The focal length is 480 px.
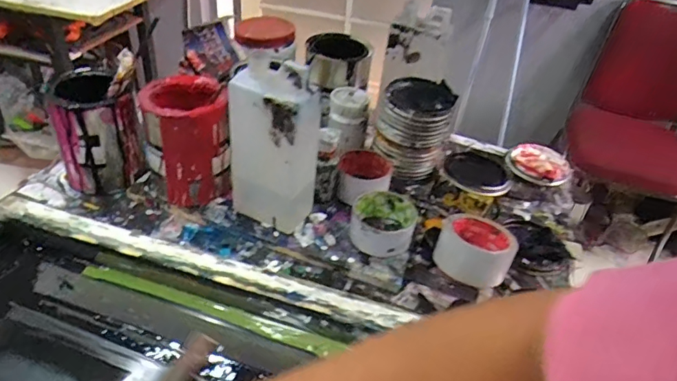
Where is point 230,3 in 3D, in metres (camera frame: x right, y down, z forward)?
(-0.488, -0.844, 2.152)

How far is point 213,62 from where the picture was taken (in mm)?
703

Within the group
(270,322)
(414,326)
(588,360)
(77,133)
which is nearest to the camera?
(588,360)

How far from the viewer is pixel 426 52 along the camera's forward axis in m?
0.734

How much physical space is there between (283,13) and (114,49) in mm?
725

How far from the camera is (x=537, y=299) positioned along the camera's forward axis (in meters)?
0.332

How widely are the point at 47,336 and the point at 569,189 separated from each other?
764mm

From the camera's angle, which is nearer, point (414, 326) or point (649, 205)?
point (414, 326)

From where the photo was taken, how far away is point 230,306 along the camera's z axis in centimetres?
50.7

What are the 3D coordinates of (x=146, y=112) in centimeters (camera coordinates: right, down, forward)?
(-23.5, -9.6, 58.6)

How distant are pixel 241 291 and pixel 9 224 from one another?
0.306 m

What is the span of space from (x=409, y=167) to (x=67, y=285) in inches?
18.42

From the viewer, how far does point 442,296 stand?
23.46 inches

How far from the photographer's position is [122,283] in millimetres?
534

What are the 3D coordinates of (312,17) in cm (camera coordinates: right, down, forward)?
(-11.3, -75.9, 209.8)

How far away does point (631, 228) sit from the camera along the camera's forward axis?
197.2 centimetres

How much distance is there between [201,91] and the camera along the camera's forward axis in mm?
638

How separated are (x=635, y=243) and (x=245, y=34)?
189.2 cm

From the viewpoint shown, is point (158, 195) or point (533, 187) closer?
point (158, 195)

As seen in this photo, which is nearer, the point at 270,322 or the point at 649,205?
the point at 270,322

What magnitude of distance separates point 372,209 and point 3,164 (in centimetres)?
214.5

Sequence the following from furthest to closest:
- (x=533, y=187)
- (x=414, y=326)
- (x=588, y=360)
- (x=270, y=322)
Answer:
(x=533, y=187) → (x=270, y=322) → (x=414, y=326) → (x=588, y=360)

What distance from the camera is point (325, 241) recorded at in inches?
24.89
